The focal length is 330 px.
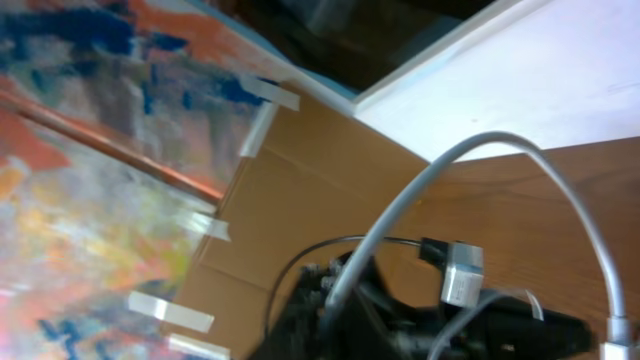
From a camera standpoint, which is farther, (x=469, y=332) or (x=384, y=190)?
(x=384, y=190)

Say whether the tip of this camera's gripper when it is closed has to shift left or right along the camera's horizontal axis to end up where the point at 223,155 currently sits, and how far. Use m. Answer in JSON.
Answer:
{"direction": "left", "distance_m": 0.277}

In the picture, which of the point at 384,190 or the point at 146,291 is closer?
the point at 146,291

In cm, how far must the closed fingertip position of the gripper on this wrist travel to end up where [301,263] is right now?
94.5

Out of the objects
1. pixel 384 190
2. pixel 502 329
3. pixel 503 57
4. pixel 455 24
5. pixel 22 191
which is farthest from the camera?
pixel 384 190

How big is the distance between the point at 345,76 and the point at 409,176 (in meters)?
0.409

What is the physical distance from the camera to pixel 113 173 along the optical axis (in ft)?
2.879

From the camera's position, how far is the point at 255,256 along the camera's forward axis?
0.973m

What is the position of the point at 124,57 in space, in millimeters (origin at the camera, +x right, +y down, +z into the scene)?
(-536, -336, 896)

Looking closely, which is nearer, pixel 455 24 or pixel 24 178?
pixel 455 24

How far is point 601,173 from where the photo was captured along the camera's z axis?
62.7cm

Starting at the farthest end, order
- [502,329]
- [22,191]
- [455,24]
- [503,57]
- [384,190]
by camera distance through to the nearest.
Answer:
1. [384,190]
2. [22,191]
3. [455,24]
4. [503,57]
5. [502,329]

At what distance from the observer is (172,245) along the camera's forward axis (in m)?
0.912

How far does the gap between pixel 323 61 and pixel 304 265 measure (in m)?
0.637

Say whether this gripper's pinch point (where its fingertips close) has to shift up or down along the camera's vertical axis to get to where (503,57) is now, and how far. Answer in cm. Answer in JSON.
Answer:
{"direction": "up", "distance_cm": 24.7}

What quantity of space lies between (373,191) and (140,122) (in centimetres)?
73.7

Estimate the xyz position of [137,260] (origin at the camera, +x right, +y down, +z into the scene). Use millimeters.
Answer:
(-492, 226, 884)

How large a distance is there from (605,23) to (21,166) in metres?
1.215

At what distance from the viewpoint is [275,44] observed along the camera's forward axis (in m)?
1.024

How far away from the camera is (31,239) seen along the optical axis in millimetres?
813

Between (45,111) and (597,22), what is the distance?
1160mm

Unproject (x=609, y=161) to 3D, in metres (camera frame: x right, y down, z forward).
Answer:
(0.568, -0.032, 0.623)

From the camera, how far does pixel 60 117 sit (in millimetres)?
845

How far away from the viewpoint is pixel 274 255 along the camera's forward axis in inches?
38.92

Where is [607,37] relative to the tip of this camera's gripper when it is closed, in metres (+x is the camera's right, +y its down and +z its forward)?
(0.409, -0.233, 0.358)

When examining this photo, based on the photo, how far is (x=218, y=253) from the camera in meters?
0.944

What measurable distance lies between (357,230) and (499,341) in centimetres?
80.3
